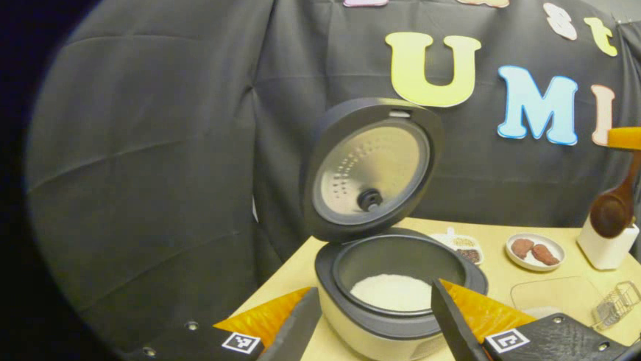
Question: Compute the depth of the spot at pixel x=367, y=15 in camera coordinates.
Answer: About 28.6 inches from the camera.

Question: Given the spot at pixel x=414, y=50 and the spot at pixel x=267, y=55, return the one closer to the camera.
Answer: The spot at pixel x=414, y=50 sits closer.

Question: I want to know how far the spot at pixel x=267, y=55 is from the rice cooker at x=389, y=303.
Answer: Straight line: 43.0 inches.

